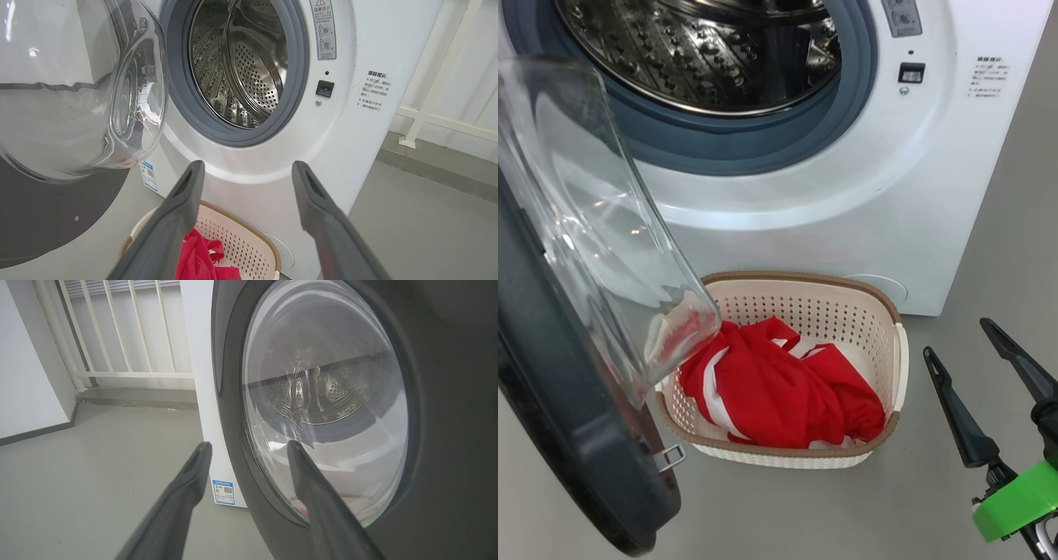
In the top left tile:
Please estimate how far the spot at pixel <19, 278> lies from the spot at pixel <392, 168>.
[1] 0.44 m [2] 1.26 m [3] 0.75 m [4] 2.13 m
[2] 1.26 m
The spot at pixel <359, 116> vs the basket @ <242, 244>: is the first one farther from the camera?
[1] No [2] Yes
[1] No
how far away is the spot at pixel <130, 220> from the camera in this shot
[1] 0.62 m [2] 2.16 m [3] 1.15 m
[1] 0.62 m
